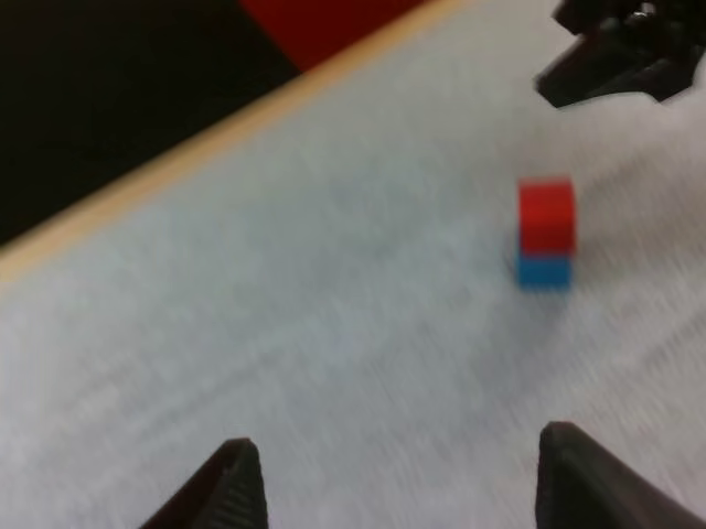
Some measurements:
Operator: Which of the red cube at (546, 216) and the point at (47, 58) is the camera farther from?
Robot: the point at (47, 58)
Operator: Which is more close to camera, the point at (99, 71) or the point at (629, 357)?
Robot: the point at (629, 357)
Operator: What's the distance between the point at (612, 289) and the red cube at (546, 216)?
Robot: 8.8 cm
